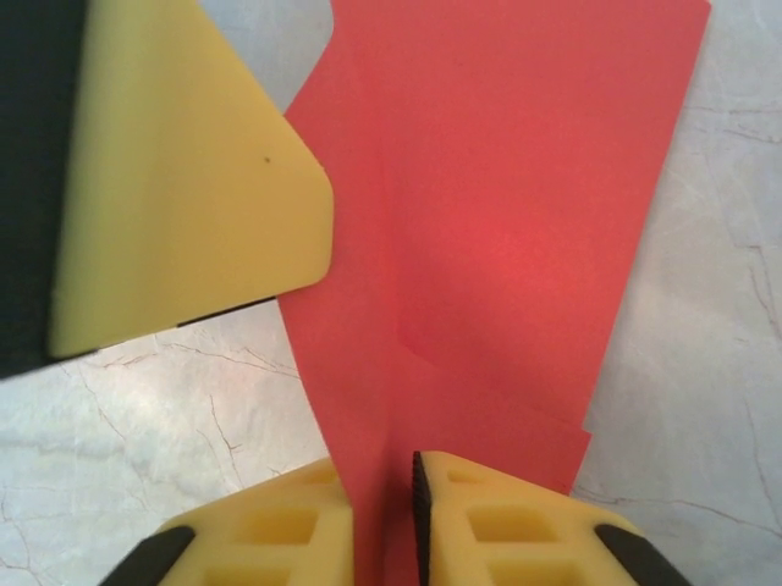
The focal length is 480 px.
In the end effector's frame, what's the up/down move from the current aim to the paper @ (490, 134) (inches)?
I'd say 2.2 in up.

How far does the paper @ (490, 134) sit to either side of the jaws (inches)?
1.0 in to the right, roughly.

Given the gripper's current pointing direction, how far ahead of the fingertips is the paper @ (490, 134) (inches)?
Roughly 2.2 in.

